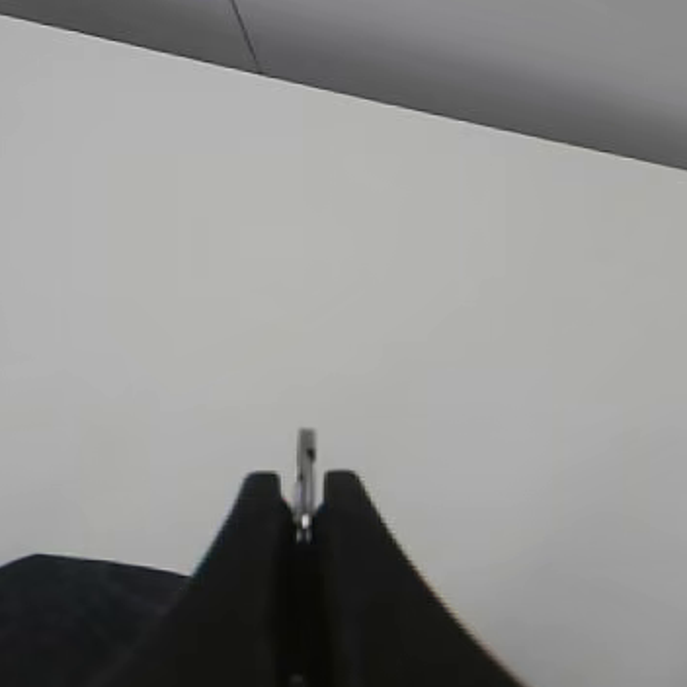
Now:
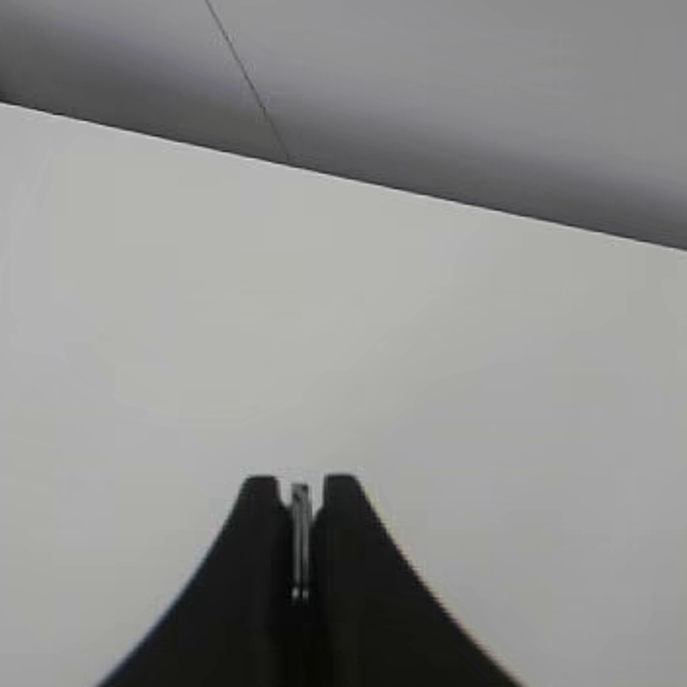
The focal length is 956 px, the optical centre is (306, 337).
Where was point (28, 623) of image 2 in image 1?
out of view
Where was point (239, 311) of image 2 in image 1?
[217, 219]
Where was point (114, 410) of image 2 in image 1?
[83, 318]
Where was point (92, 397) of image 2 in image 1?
[59, 304]
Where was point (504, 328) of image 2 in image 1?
[499, 239]
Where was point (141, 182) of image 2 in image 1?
[107, 85]
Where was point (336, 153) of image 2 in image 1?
[313, 64]
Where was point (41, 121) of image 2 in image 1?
out of view
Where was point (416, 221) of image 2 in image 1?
[405, 130]
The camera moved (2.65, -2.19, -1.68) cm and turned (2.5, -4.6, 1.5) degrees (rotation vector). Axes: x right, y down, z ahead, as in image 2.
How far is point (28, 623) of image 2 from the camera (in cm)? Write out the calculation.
Same point in image 1: out of view, so can't triangulate
Depth by eye: about 40.4 cm
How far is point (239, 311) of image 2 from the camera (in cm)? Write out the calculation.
Same point in image 1: (217, 219)
Lens distortion: small
With the camera's turn undone = (217, 219) rotated by (-2.5, 4.6, -1.5) degrees = (292, 263)
Shift in x = 292 - 239 = 53 px
Pixels from centre = 292 - 306 = -14 px
Depth = (focal length * move right - pixels from centre * move ahead) / shift = (956 * 2.65 - (-14) * (-1.68)) / 53 = (2533.4 - 23.52) / 53 = 2509.88 / 53 = 47.4 cm
